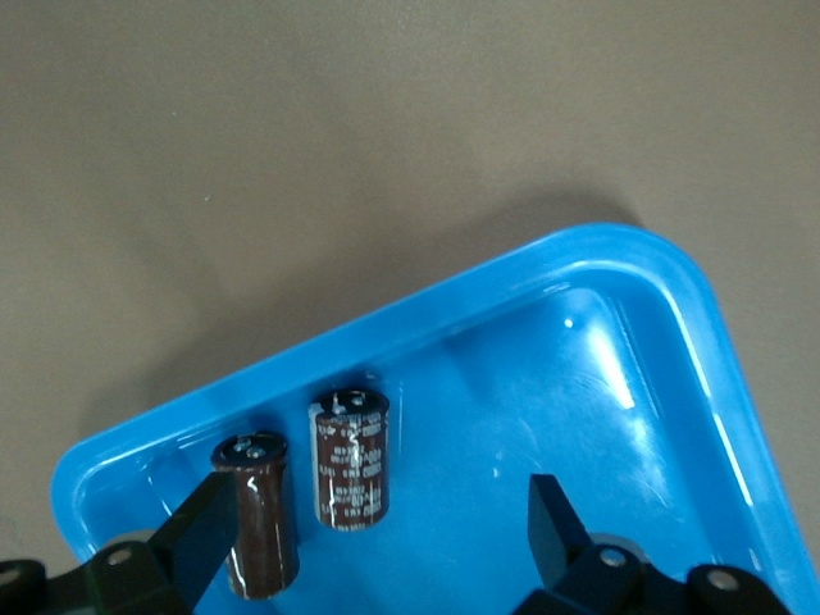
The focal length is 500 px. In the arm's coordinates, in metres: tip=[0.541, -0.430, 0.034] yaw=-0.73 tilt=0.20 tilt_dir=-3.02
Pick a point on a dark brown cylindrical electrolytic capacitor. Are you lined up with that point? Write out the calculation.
Dark brown cylindrical electrolytic capacitor: at (349, 419)
Where the gripper would land: (395, 461)
Error right in the picture ≈ -0.014 m
Error up in the picture ≈ 0.023 m
Picture right, in the arm's axes = (cos(yaw), sin(yaw)) = (cos(-0.73), sin(-0.73)) = (0.745, -0.667)
Picture up, in the arm's axes = (-sin(yaw), cos(yaw)) = (0.667, 0.745)
Move = error right × picture right + error up × picture up = -0.014 × (0.745, -0.667) + 0.023 × (0.667, 0.745) = (0.005, 0.026) m
Target = tip + move = (0.541, -0.430) + (0.005, 0.026) = (0.546, -0.404) m
Length of the move = √(0.005² + 0.026²) = 0.026 m
Lined up (within 0.02 m)? 0.026 ≥ 0.02, so no
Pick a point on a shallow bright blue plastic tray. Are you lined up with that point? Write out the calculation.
Shallow bright blue plastic tray: at (573, 359)
Where the gripper would land: (395, 461)
Error right in the picture ≈ 0.066 m
Error up in the picture ≈ 0.039 m
Picture right, in the arm's axes = (cos(yaw), sin(yaw)) = (cos(-0.73), sin(-0.73)) = (0.745, -0.667)
Picture up, in the arm's axes = (-sin(yaw), cos(yaw)) = (0.667, 0.745)
Move = error right × picture right + error up × picture up = 0.066 × (0.745, -0.667) + 0.039 × (0.667, 0.745) = (0.075, -0.015) m
Target = tip + move = (0.541, -0.430) + (0.075, -0.015) = (0.616, -0.445) m
Length of the move = √(0.075² + (-0.015)²) = 0.076 m
Lined up (within 0.02 m)? 0.076 ≥ 0.02, so no
